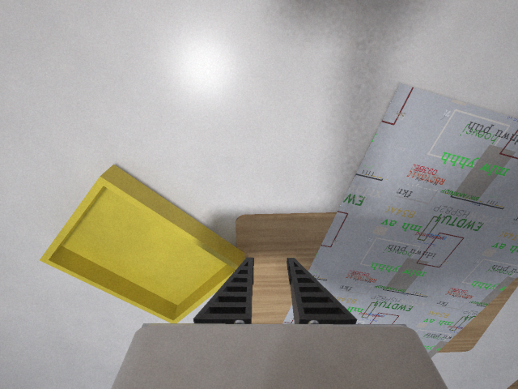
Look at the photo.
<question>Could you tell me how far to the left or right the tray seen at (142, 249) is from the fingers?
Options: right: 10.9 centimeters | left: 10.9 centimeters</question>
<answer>left: 10.9 centimeters</answer>
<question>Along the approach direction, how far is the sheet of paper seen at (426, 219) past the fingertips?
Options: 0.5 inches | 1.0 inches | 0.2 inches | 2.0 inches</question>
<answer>2.0 inches</answer>
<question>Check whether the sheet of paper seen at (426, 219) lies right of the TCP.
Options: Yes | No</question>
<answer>Yes</answer>
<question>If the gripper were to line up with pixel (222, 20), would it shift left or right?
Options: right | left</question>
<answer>left</answer>
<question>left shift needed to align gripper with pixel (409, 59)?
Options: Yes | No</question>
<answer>No</answer>
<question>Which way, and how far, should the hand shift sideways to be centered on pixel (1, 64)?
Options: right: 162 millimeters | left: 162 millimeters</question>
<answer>left: 162 millimeters</answer>
